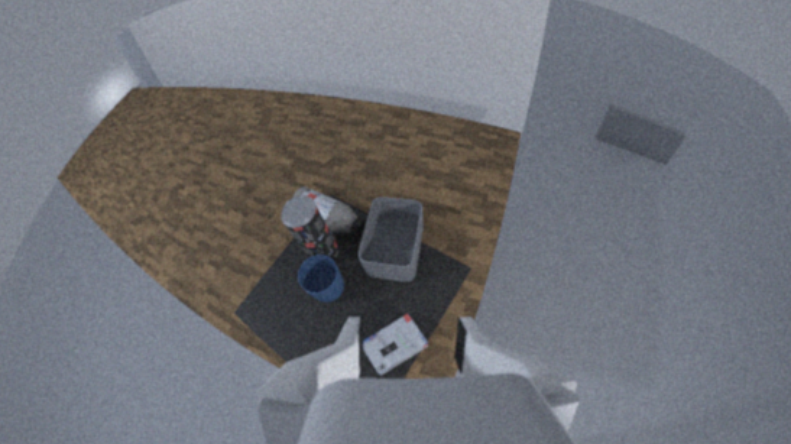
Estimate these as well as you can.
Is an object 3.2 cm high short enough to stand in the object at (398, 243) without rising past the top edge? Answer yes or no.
yes
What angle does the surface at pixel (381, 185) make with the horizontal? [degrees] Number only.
0
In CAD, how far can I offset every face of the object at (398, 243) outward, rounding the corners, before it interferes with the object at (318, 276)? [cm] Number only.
3.6
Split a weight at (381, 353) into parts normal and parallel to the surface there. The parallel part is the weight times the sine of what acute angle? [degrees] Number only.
0
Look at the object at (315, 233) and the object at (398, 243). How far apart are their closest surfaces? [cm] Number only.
5.2
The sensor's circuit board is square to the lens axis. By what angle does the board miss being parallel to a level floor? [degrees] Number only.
32
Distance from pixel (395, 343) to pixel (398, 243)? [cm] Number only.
17.3
